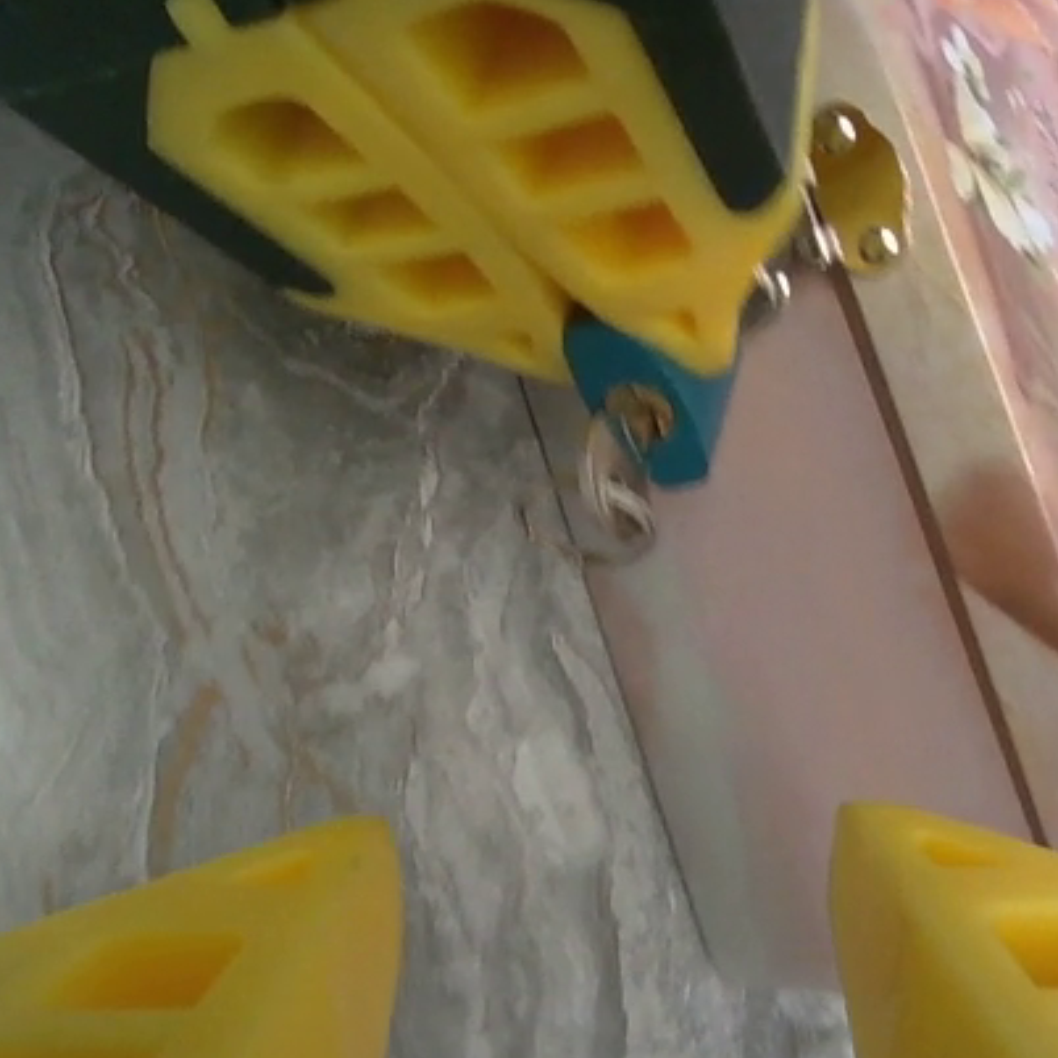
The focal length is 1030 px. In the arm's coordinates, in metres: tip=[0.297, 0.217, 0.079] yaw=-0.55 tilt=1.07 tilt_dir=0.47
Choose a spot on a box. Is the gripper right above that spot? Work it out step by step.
Box: pixel (1017, 567)
Where the gripper would land: (287, 879)
Gap right in the image ~ 0.056 m
Gap up in the image ~ 0.034 m
Image right, in the arm's axes = (cos(yaw), sin(yaw)) = (cos(-0.55), sin(-0.55)) = (0.853, -0.523)
Image up, in the arm's axes = (-sin(yaw), cos(yaw)) = (0.523, 0.853)
Move = gap right * image right + gap up * image up = 0.056 * (0.853, -0.523) + 0.034 * (0.523, 0.853) = (0.066, 0.000) m
Goal = tip + move = (0.297, 0.217) + (0.066, 0.000) = (0.363, 0.217) m
Distance to move = sqrt(0.066**2 + 0.000**2) = 0.066 m
Lined up (within 0.02 m)? 0.066 >= 0.02, so no
